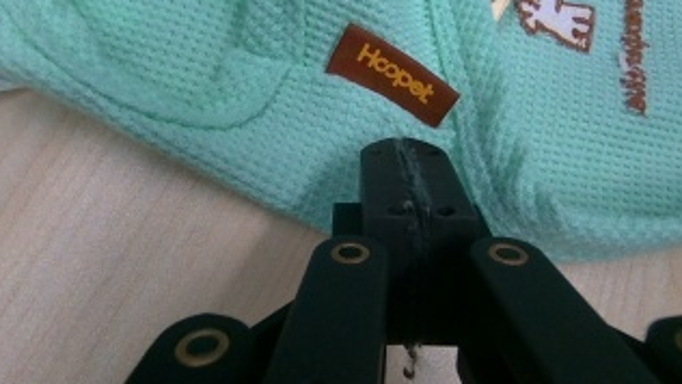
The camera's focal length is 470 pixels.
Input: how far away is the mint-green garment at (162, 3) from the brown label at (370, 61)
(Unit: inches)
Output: 2.1
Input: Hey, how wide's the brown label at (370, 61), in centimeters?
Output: 1.1
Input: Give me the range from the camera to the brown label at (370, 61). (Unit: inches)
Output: 4.6
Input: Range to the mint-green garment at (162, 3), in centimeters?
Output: 11.6
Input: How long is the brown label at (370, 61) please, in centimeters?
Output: 3.3
